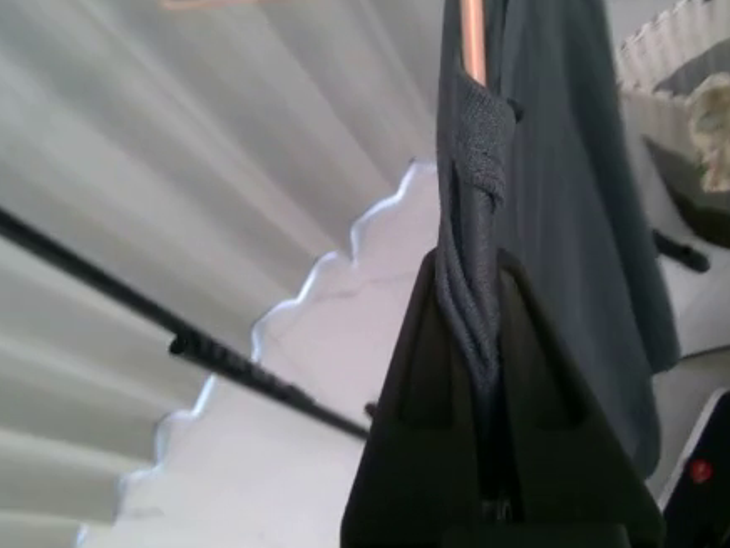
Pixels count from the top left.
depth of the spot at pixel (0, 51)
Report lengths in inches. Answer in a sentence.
The depth of the spot at pixel (0, 51) is 37.1 in.

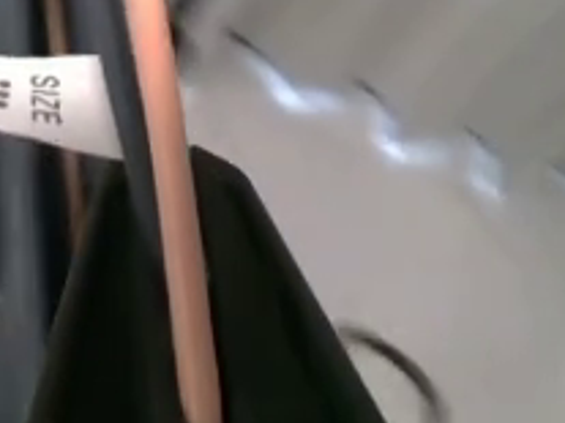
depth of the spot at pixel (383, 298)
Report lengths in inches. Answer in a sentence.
The depth of the spot at pixel (383, 298) is 59.6 in.

